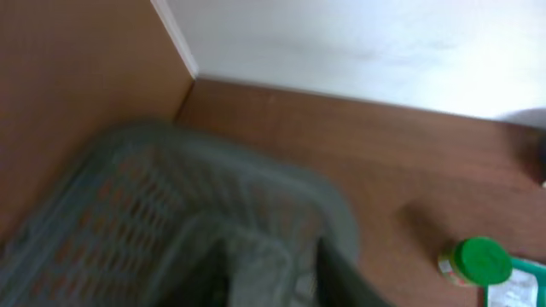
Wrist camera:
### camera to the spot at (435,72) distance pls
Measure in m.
The camera is 0.534 m from the spot at (435,72).

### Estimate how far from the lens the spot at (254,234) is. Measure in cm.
Approximately 48.6 cm.

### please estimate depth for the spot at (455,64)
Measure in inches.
19.9 in or so.

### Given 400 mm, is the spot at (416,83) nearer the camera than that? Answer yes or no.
no

